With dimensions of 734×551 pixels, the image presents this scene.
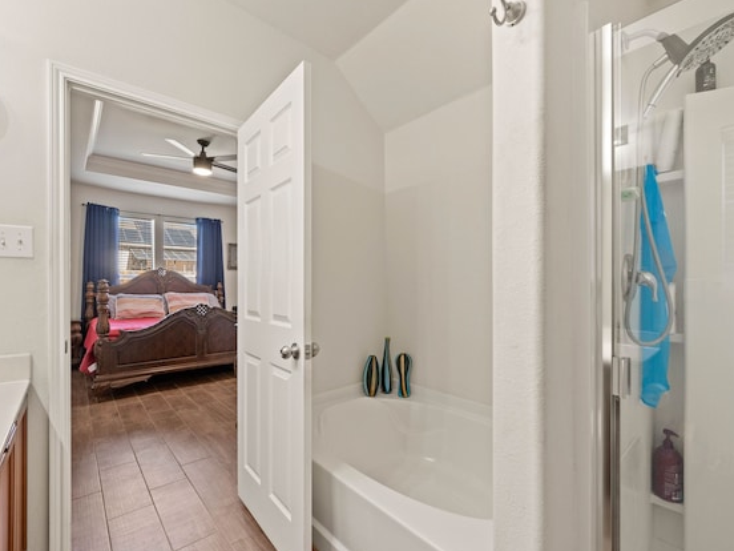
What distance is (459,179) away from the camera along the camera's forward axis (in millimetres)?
2073

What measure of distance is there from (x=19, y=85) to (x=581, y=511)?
2.35m

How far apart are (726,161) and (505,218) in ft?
2.92

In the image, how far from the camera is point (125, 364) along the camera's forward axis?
3650 millimetres

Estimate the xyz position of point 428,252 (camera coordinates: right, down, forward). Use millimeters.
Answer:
(406, -153, 2244)

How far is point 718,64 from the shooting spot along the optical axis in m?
1.06

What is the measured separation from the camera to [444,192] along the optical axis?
2.16 m

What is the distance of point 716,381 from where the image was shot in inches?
42.8

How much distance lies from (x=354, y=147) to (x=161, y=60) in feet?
3.82

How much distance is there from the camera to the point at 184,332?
13.4ft

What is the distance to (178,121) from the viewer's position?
175cm

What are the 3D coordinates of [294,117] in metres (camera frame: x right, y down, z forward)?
(-0.30, -0.66, 1.42)

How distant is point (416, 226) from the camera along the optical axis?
2320 mm

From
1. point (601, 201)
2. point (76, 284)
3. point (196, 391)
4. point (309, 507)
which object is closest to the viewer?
point (601, 201)

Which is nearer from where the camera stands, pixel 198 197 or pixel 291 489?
pixel 291 489

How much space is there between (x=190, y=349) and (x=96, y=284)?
87.6 inches

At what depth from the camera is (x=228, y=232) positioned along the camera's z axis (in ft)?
20.9

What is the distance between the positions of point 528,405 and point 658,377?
2.29ft

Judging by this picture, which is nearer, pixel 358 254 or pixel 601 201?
pixel 601 201

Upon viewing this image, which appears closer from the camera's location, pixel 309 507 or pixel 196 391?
pixel 309 507

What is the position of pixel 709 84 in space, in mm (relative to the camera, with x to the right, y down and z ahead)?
(1083, -603, 1084)

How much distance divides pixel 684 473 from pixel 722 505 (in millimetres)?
112

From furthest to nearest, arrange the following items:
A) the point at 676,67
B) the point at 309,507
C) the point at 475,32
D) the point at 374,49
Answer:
1. the point at 374,49
2. the point at 475,32
3. the point at 309,507
4. the point at 676,67
